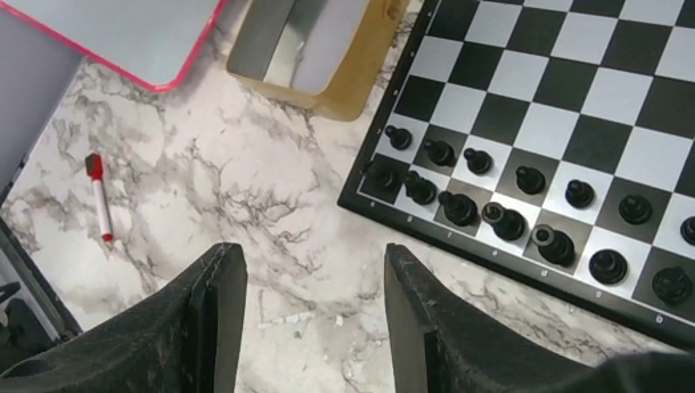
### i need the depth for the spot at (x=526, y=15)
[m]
0.391 m

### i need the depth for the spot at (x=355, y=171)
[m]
0.431 m

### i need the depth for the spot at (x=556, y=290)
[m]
0.340 m

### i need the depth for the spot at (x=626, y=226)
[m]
0.328 m

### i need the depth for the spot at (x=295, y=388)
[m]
0.428 m

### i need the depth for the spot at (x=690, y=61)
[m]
0.332 m

